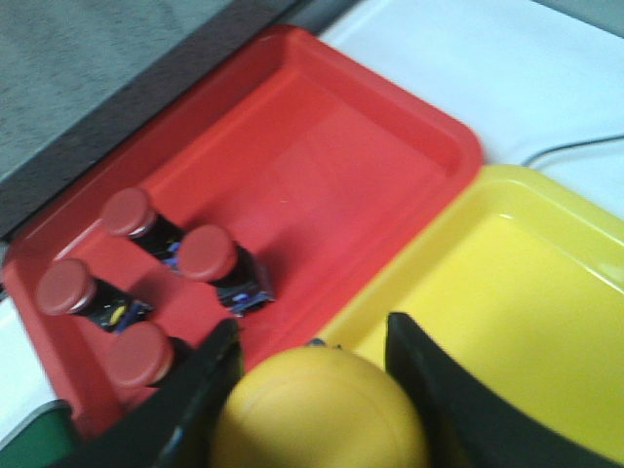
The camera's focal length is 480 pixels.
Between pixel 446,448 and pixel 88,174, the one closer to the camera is pixel 446,448.
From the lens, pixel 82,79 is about 387 mm away.
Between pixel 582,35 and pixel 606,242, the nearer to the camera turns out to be pixel 606,242.
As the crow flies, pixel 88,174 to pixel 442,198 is 288 mm.
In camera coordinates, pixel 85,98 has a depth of 374 mm.
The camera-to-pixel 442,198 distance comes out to 314 mm.
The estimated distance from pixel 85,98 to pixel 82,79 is 25 mm.
